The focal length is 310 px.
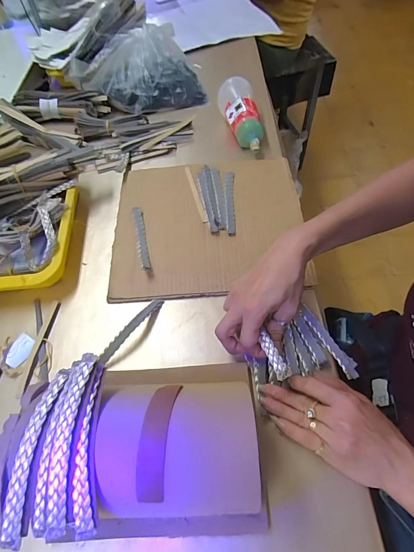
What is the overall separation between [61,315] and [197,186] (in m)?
0.29

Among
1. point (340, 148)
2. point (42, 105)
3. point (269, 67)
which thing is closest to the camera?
point (42, 105)

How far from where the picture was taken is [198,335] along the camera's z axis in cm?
38.3

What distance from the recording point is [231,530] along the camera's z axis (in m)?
0.27

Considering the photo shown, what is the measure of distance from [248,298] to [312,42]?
55.84 inches

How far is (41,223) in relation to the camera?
1.475ft

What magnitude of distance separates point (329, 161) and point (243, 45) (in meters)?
0.96

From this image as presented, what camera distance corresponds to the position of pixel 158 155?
582mm

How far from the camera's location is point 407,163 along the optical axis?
1.243 ft

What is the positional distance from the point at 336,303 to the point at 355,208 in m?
0.96

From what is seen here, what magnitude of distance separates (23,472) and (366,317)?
43.6 cm

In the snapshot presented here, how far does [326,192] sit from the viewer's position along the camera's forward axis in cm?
152.1

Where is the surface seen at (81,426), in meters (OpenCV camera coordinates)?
(-0.095, 0.114, 0.223)

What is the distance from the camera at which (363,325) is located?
0.42m

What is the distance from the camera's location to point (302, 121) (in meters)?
1.44

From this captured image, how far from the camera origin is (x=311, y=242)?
0.34 m

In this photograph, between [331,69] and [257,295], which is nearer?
[257,295]

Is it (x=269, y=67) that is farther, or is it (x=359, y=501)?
(x=269, y=67)

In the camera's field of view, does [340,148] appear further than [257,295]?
Yes

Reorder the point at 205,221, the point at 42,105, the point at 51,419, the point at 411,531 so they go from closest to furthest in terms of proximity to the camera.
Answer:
the point at 51,419, the point at 411,531, the point at 205,221, the point at 42,105

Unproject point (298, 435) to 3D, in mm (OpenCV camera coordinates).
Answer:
(90, 158, 297)

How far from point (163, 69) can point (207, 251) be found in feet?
1.45

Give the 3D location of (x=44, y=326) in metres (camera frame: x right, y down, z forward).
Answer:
(-0.216, 0.068, 0.399)
